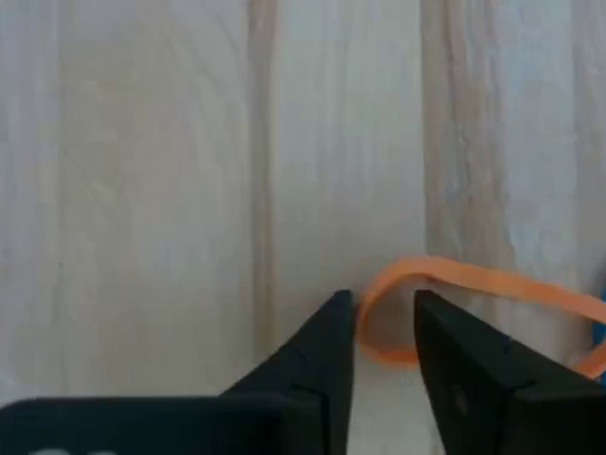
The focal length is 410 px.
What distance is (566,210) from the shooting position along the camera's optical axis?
10.7 centimetres

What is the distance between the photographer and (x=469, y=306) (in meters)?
0.105

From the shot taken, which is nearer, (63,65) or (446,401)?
(446,401)

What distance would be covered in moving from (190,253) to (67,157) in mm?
36

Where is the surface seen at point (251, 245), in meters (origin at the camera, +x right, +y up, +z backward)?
(-0.012, -0.005, -0.102)

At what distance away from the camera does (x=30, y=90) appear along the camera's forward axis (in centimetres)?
10.3

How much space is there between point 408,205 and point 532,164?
0.037 meters

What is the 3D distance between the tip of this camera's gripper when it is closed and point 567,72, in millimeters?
85

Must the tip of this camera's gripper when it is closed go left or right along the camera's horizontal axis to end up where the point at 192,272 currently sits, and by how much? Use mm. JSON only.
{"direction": "left", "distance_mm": 48}

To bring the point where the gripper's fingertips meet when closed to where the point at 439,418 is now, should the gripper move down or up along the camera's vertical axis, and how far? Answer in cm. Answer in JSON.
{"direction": "down", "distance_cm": 2.0}

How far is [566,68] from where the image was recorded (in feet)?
0.363

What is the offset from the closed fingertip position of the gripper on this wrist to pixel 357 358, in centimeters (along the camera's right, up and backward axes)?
(-0.7, -1.3, 0.4)

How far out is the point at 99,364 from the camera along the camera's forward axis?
4.07 inches

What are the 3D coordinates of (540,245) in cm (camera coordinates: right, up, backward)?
(6.6, -0.5, -10.6)

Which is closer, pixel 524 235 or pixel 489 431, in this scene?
pixel 489 431

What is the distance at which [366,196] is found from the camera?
104mm

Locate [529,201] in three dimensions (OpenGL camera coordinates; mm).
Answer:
(62, 7, -106)

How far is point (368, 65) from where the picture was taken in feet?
0.352

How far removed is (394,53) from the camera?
10.8 cm

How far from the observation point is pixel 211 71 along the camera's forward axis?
105 mm

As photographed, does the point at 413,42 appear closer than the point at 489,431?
No

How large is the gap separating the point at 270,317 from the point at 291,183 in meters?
0.034

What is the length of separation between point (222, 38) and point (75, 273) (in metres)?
0.068
